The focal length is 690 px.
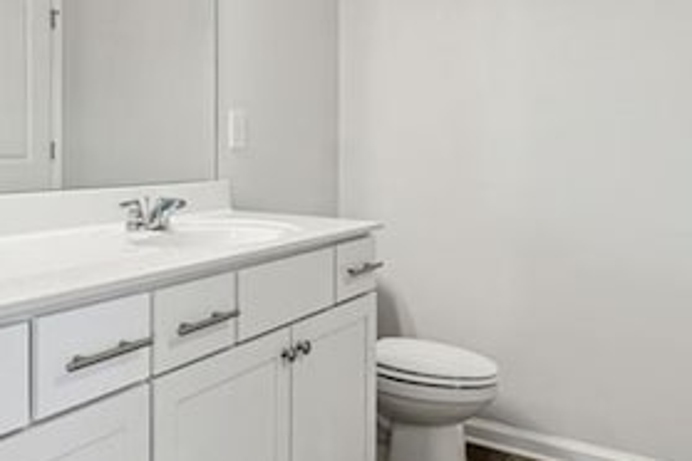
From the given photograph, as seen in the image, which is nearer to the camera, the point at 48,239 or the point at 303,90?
the point at 48,239

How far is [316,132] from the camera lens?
8.82 feet

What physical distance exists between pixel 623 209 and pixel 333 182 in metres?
1.03

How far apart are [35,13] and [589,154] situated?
1819mm

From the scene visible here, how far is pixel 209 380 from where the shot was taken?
1.33 meters

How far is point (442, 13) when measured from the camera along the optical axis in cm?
261

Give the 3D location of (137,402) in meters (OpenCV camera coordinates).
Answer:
(-0.36, 0.29, 1.16)

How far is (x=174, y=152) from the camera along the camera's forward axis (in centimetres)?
200

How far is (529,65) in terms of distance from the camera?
2503 mm

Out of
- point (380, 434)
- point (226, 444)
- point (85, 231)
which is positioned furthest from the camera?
point (380, 434)

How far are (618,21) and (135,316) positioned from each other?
1922 mm

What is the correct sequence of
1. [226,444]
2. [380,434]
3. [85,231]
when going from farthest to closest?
[380,434]
[85,231]
[226,444]

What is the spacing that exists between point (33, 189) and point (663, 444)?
2.10 metres

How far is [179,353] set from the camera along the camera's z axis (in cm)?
126

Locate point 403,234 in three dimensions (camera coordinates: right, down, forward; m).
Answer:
(0.20, 0.00, 2.78)

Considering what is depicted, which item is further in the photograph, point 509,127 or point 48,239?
point 509,127

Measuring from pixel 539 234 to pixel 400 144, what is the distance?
1.93ft

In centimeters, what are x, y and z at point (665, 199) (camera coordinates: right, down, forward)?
(97, -12, 239)

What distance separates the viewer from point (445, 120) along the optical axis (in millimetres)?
2657

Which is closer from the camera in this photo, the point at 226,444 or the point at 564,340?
the point at 226,444

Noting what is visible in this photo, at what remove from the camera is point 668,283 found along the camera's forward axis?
95.4 inches

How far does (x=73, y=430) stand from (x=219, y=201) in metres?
1.21

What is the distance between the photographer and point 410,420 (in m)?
2.27
